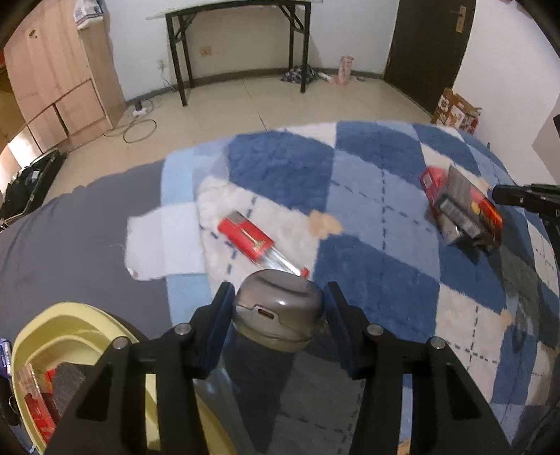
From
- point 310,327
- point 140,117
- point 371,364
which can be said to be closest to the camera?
point 371,364

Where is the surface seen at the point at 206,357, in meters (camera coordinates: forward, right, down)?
(0.063, -0.025, 0.044)

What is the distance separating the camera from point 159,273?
0.16 metres

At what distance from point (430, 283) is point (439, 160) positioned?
179 mm

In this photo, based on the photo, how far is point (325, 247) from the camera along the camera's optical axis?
0.569ft

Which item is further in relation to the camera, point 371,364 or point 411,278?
point 411,278

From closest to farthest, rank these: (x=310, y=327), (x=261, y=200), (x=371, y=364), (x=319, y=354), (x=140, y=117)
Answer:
(x=371, y=364) < (x=310, y=327) < (x=319, y=354) < (x=261, y=200) < (x=140, y=117)

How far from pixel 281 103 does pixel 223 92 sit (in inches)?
16.61

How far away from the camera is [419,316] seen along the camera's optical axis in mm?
145

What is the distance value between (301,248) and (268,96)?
1.34 metres

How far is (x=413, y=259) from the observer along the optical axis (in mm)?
169

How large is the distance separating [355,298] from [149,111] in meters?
1.62

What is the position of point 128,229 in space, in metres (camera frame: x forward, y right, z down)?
(0.176, -0.146, 0.001)

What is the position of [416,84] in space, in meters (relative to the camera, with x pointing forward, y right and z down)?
(1.271, 1.126, -1.193)

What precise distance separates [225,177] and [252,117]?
40.07 inches

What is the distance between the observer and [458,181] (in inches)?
6.39

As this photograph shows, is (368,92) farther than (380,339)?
Yes

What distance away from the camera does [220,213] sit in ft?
0.60

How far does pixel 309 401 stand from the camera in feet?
0.38

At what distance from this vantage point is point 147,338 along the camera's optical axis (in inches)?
5.23

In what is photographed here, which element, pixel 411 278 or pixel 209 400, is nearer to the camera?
pixel 209 400

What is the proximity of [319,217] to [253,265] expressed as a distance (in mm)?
70

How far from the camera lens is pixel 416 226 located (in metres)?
0.18
